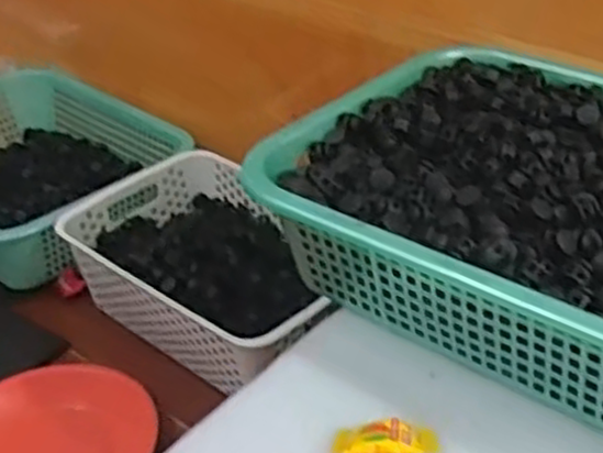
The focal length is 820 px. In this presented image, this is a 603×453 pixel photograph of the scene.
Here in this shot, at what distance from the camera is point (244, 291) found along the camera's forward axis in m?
0.824

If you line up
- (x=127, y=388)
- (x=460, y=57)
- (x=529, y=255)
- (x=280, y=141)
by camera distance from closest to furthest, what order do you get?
1. (x=529, y=255)
2. (x=280, y=141)
3. (x=460, y=57)
4. (x=127, y=388)

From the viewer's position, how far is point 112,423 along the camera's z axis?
0.804m

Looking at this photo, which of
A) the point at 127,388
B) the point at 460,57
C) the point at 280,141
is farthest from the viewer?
the point at 127,388

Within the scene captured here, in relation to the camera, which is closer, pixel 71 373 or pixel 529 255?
pixel 529 255

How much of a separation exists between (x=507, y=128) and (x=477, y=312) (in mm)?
187

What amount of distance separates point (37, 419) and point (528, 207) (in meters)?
0.517

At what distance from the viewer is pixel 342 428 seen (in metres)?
0.472

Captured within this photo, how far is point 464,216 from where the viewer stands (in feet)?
1.673

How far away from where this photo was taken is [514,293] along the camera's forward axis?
1.455 feet

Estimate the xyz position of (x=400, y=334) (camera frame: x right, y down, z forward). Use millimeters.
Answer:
(63, 69, 517)

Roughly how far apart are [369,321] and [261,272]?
34.5 cm

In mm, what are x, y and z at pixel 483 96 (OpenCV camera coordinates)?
(144, -102, 641)

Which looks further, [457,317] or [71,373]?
[71,373]

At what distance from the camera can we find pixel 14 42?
1.504 metres

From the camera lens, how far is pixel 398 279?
501 mm

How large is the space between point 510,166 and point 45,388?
503 mm

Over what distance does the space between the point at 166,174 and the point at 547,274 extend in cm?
60.8

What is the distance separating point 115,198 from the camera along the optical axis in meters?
0.940

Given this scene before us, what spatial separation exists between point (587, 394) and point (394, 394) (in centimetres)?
11.2

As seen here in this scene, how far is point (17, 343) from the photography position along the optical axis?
0.880m

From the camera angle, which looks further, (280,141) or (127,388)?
(127,388)

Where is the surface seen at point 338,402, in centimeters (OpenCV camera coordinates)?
(2.3, 10.5, 48.4)
